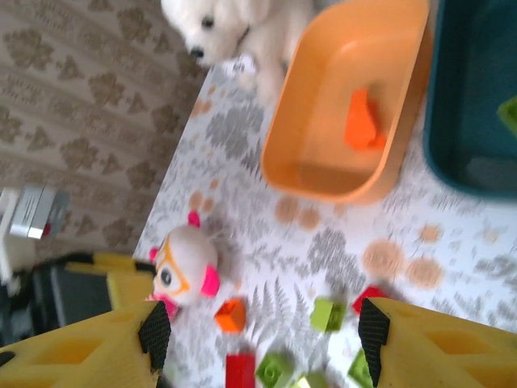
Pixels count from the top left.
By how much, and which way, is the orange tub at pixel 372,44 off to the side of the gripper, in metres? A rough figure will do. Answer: right 0.15
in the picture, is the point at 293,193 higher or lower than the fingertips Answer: higher
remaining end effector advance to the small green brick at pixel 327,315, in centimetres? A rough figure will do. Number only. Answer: 17
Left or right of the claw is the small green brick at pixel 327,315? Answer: right
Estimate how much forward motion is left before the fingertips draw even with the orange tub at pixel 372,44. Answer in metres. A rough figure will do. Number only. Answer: 0.38
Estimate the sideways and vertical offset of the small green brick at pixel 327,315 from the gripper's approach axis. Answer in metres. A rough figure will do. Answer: right 0.07 / down 0.17
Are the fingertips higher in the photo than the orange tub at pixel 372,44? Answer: no
